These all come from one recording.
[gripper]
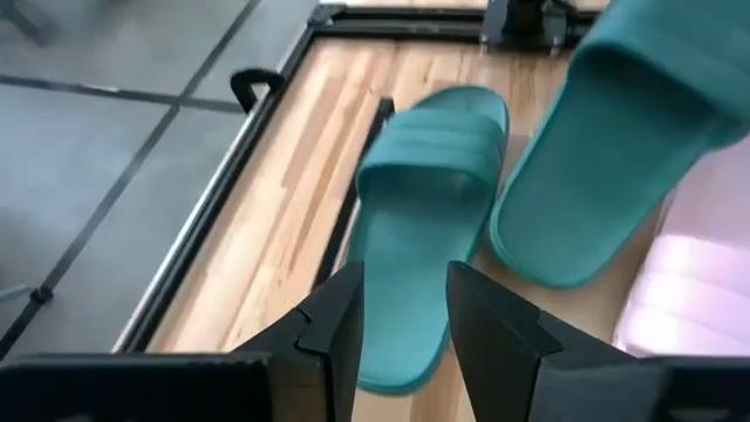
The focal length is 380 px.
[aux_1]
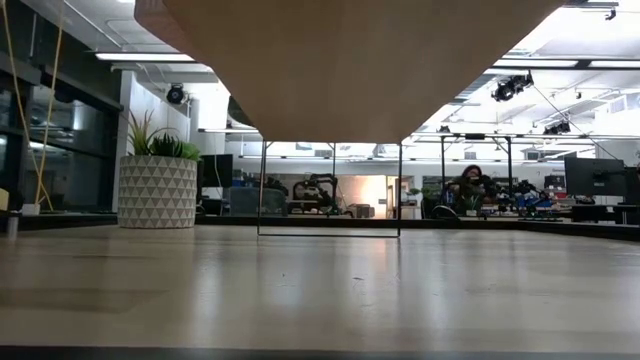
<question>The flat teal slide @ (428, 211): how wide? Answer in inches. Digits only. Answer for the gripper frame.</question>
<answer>3.3</answer>
